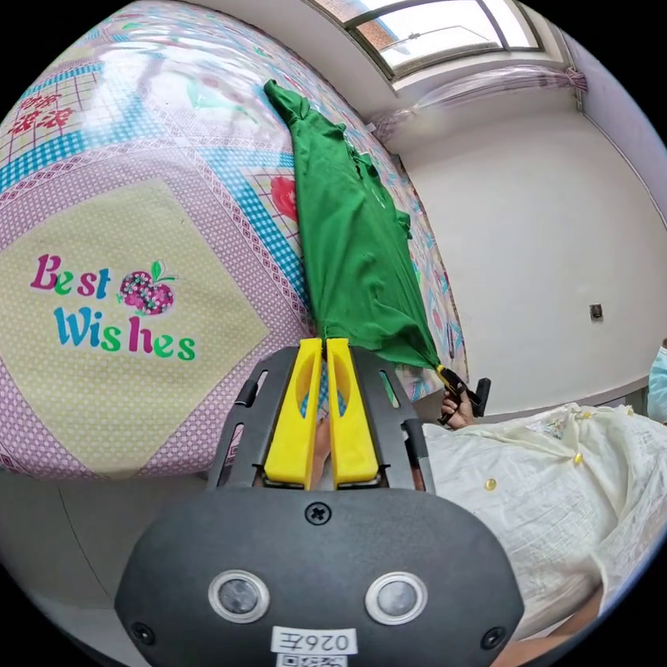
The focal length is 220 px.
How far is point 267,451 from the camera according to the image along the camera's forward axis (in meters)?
0.07

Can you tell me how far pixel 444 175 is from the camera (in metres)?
1.54

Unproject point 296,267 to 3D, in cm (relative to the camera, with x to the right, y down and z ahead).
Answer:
(-4.5, -8.2, 26.6)

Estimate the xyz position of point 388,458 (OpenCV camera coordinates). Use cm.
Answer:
(1.8, 4.0, 6.4)

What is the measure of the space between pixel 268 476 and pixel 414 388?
0.54 metres

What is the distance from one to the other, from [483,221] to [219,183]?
1879 mm

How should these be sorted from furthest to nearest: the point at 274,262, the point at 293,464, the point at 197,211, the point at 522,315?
1. the point at 522,315
2. the point at 274,262
3. the point at 197,211
4. the point at 293,464

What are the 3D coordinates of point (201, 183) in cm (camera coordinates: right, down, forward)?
(-13.4, -15.7, 17.5)

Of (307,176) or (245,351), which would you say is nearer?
(245,351)

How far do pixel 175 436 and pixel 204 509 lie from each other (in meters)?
0.12

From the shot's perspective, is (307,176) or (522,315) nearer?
(307,176)

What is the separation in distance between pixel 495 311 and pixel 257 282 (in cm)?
163.7

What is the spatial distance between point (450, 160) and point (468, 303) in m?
1.35

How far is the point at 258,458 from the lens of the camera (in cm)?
6.2

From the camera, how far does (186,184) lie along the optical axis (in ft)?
0.53

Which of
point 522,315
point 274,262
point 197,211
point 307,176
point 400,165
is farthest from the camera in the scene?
point 400,165

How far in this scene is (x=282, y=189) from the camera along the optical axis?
275mm

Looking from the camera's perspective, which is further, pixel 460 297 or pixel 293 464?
pixel 460 297

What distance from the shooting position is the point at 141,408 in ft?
0.36

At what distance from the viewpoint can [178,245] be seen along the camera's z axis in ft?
0.50

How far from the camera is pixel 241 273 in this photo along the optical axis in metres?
0.20

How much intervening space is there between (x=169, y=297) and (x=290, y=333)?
0.426 feet

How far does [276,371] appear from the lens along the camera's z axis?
0.10m
